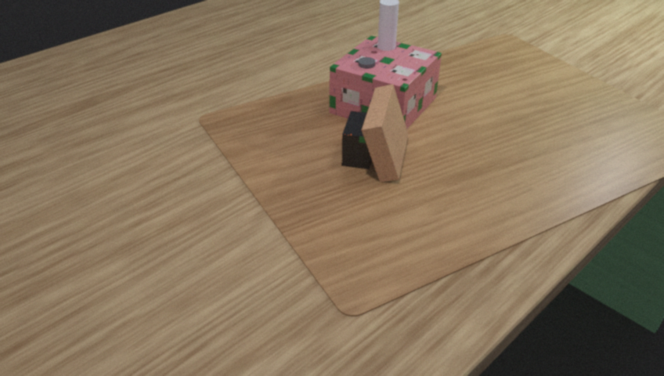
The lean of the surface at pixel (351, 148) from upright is 0°.
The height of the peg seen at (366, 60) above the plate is 6 millimetres.
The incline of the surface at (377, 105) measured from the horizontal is 19°.
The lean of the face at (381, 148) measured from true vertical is 0°.
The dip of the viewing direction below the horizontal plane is 38°.
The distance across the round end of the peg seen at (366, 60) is 23 millimetres.
